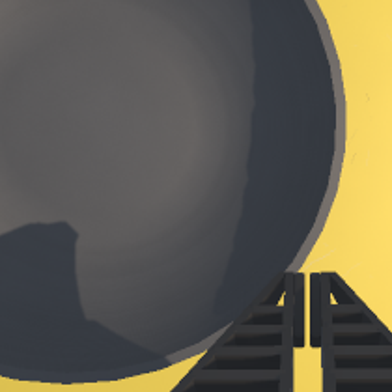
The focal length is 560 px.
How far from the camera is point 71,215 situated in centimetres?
17.7

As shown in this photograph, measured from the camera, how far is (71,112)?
0.573ft

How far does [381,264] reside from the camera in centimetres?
18.4

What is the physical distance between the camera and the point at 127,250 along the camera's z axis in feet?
0.580
